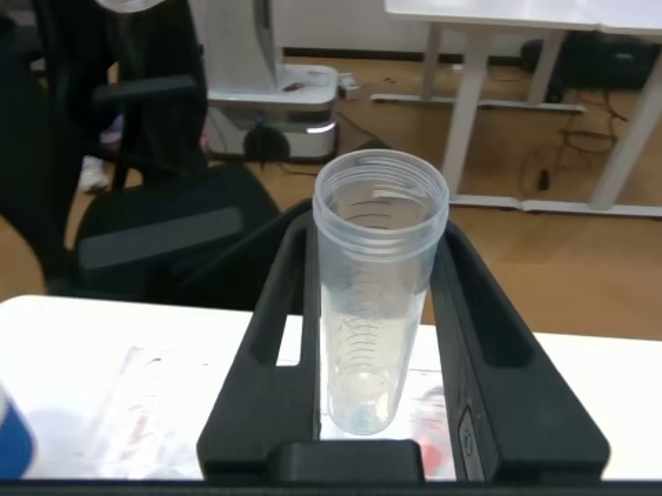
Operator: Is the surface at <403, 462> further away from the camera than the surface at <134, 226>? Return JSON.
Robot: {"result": false}
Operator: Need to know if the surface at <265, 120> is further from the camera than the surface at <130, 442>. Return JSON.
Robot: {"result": true}
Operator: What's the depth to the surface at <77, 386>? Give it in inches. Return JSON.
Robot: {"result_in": 14.6}
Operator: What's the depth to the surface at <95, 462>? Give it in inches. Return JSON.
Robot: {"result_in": 12.9}
